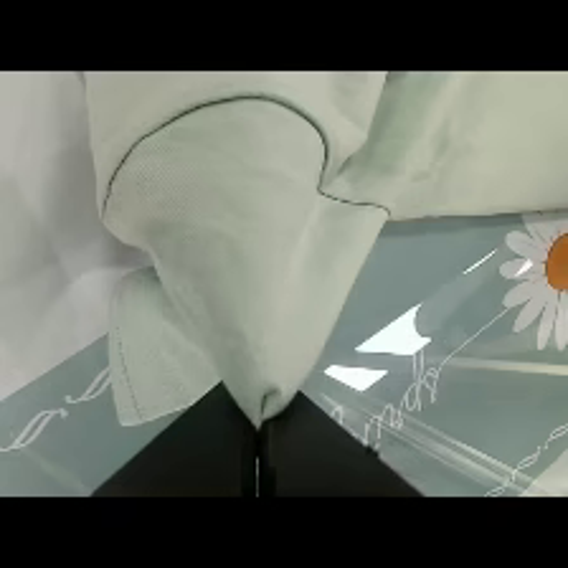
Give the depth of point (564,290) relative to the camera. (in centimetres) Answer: 41.3 centimetres
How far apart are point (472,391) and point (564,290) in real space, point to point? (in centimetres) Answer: 10.0 centimetres
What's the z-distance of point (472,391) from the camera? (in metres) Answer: 0.386 metres
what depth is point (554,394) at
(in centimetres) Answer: 42.3 centimetres
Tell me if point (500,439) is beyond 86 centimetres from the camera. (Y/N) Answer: N
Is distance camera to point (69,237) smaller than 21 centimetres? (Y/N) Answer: N
